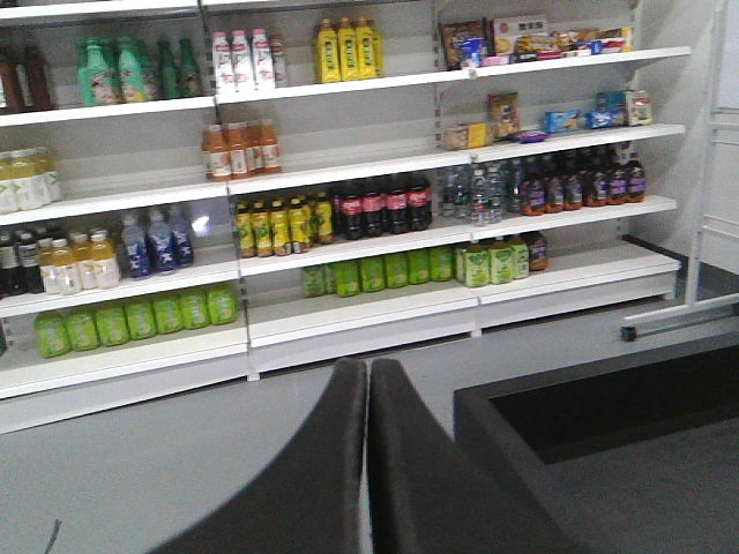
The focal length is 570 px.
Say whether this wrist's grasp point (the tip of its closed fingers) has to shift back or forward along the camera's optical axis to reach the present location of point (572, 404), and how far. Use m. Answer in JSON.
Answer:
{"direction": "forward", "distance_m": 0.410}

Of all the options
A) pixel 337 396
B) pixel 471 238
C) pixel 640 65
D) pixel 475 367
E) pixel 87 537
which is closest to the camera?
pixel 337 396

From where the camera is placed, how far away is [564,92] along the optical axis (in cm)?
246.2

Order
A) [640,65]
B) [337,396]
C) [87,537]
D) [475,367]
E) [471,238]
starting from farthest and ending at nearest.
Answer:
[640,65], [471,238], [475,367], [87,537], [337,396]

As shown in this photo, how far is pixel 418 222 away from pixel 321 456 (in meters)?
2.179

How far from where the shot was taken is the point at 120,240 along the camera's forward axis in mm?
2075

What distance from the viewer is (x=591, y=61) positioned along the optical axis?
2.076 m

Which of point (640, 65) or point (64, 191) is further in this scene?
point (640, 65)

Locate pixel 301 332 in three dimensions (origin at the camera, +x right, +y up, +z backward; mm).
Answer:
(-231, -266, -2073)

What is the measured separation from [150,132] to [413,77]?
0.974 metres

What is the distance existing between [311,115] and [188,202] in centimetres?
58.1

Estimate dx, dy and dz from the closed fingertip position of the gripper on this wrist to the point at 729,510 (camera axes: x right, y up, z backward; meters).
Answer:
(0.288, -0.169, -0.336)

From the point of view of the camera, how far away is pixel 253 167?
208.4 cm

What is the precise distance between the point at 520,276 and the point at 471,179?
441 mm

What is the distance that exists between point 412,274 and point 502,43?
0.979m

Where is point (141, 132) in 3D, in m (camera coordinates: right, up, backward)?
(-0.816, 0.466, -2.101)

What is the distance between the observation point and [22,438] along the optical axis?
1.865 m

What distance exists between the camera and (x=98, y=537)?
1414 mm

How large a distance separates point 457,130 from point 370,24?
20.00 inches

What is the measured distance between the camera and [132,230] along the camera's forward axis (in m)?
1.954

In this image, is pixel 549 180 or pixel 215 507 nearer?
pixel 215 507

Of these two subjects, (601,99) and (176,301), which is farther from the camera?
(601,99)

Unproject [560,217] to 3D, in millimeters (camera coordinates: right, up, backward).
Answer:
(768, 166, -2262)

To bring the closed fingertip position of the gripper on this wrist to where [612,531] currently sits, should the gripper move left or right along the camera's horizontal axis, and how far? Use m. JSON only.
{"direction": "right", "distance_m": 0.191}

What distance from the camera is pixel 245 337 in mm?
2063

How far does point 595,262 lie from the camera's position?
2442 millimetres

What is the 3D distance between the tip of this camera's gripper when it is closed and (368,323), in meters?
2.012
